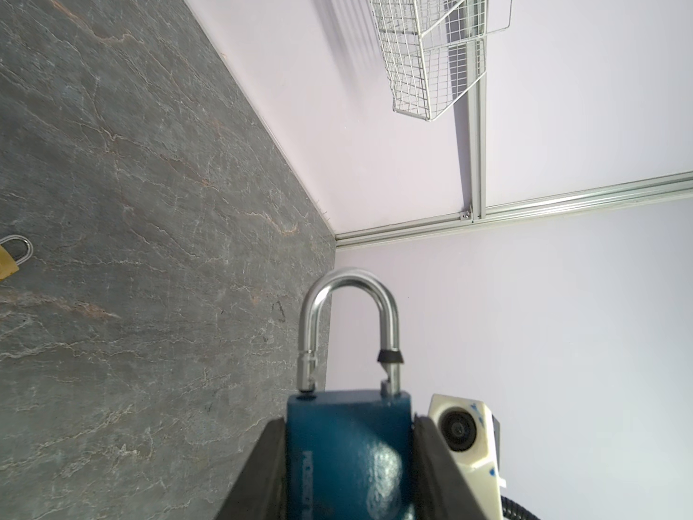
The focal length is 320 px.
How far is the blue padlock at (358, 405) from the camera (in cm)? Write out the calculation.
Actual span ≈ 3.5 cm
Opposite edges: (287, 407), (410, 404)
Span in pixels = sqrt((410 - 287)^2 + (407 - 404)^2) = 123 px
Distance from the camera = focal length * actual span / span in pixels = 320 * 3.5 / 123 = 9.1 cm
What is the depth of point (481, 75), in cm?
51.2
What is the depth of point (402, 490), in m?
0.083
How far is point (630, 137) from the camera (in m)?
0.638
